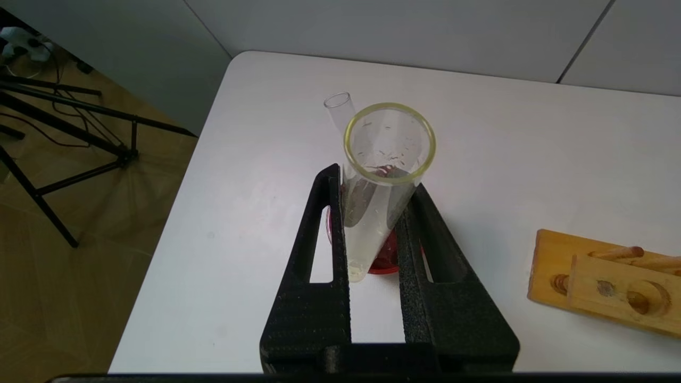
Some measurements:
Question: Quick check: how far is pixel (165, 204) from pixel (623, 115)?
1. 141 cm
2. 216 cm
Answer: 1

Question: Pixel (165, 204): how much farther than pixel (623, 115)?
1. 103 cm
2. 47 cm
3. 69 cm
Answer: 1

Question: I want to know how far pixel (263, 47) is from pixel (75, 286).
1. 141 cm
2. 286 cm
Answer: 1

